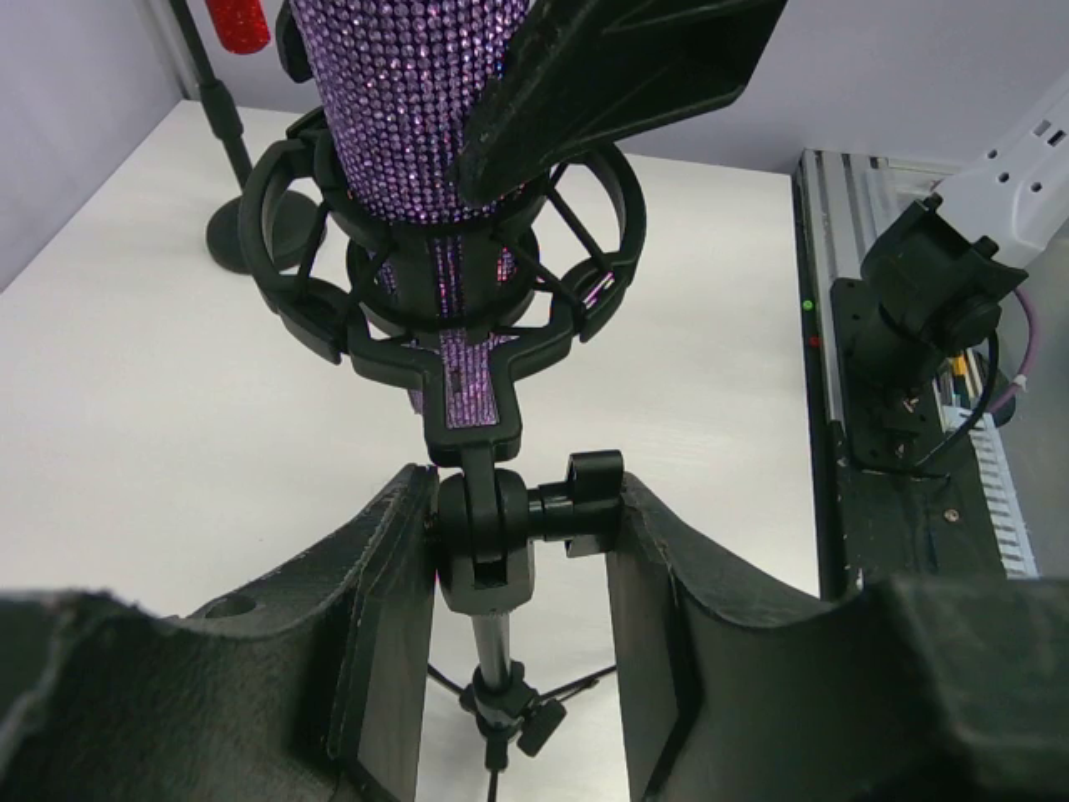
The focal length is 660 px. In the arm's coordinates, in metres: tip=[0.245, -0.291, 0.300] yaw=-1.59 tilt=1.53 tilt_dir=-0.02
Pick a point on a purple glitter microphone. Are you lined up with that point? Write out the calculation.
Purple glitter microphone: at (403, 67)
Spot straight below the gripper: (521, 484)
Offset right in the picture ≈ -0.019 m
Offset up in the picture ≈ 0.035 m
Picture right, in the arm's axes = (cos(yaw), sin(yaw)) = (cos(-1.59), sin(-1.59)) = (-0.019, -1.000)
Picture up, in the arm's axes = (-sin(yaw), cos(yaw)) = (1.000, -0.019)
Move = offset right × picture right + offset up × picture up = -0.019 × (-0.019, -1.000) + 0.035 × (1.000, -0.019) = (0.035, 0.018) m
Target = tip + move = (0.245, -0.291) + (0.035, 0.018) = (0.280, -0.273) m
Distance to move = √(0.035² + 0.018²) = 0.039 m
Lined up (within 0.02 m)? 0.039 ≥ 0.02, so no
